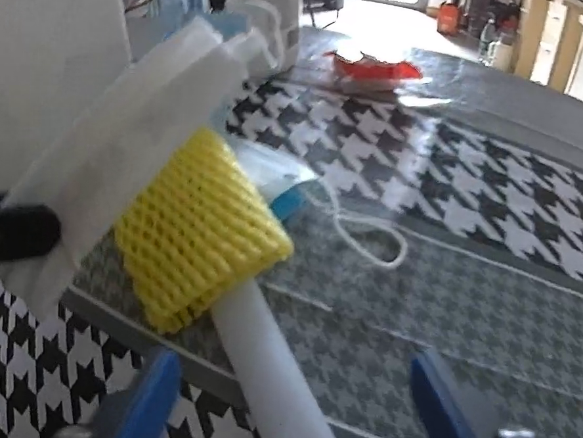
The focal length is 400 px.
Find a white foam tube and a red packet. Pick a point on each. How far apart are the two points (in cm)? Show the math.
White foam tube: at (277, 380), depth ≈ 13.4 cm
Red packet: at (375, 69), depth ≈ 28.1 cm
Offset in the image plane ≈ 19.4 cm
Depth offset = 28.1 - 13.4 = 14.7 cm
Total distance = √(offset in the image plane² + depth offset²) = √(19.4² + 14.7²) = 24.3 cm
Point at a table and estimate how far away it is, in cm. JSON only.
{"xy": [523, 222], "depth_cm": 20.4}
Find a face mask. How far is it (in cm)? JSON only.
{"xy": [293, 189], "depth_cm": 19.0}
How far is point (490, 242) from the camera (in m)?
0.193
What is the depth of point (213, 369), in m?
0.148
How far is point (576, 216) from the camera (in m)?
0.209
